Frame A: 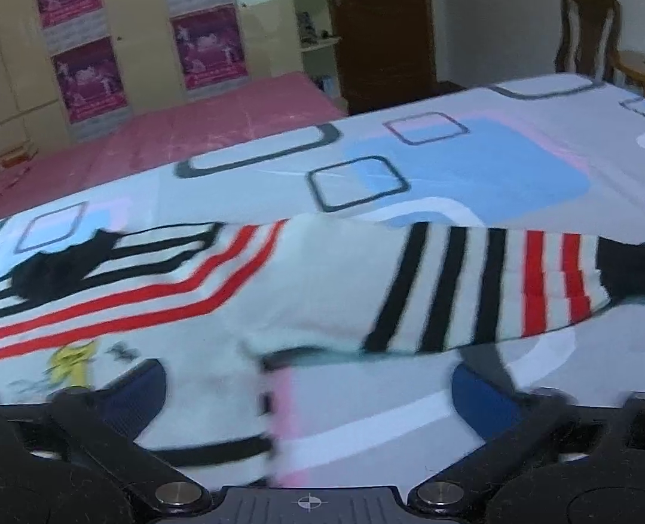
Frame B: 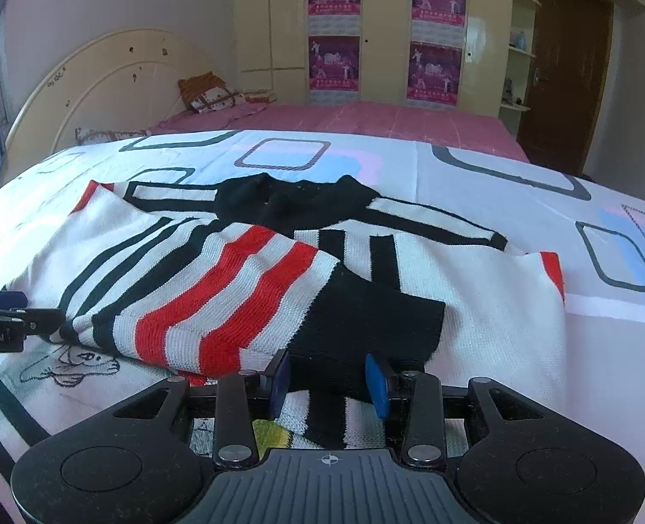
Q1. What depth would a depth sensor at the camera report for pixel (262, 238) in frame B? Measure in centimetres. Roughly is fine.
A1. 22 cm

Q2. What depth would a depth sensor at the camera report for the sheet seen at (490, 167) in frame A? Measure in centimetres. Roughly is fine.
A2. 49 cm

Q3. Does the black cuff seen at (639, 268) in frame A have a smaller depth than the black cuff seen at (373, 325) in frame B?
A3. No

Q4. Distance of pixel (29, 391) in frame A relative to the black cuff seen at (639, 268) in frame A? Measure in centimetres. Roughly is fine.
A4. 50 cm

